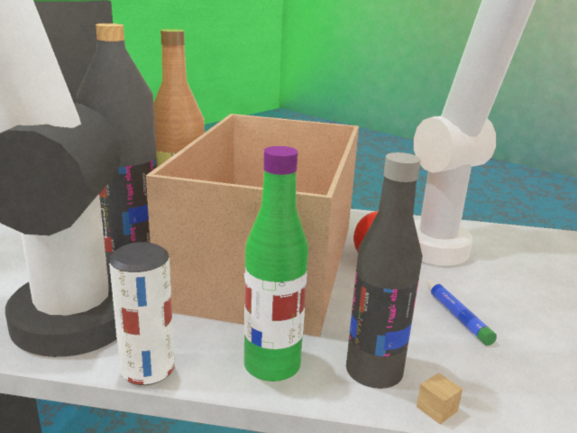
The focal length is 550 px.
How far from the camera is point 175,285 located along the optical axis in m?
0.632

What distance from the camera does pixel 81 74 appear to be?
56.96 inches

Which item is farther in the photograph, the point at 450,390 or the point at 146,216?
the point at 146,216

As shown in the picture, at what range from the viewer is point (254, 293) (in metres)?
0.514

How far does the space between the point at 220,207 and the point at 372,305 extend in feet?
0.624

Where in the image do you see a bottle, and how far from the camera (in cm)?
(276, 274), 49.8 cm

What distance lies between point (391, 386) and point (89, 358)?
311 millimetres

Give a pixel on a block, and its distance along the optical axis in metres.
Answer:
(439, 398), 0.497 metres

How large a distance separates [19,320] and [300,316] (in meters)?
0.291

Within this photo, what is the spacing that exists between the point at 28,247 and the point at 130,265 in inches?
5.62

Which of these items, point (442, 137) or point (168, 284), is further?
point (442, 137)

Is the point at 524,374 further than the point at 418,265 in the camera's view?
Yes

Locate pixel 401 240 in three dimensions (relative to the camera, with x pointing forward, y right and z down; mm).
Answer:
(487, 101, 21)

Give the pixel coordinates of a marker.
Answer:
(462,314)

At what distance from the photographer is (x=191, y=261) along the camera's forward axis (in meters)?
0.614

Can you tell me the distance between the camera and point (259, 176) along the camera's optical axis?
0.878m

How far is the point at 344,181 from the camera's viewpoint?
0.691m

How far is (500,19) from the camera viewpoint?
63.2 cm

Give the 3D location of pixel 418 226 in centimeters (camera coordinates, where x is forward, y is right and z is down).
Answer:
(82.2, 19.6, 1.6)

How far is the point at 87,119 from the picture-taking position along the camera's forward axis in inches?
21.86
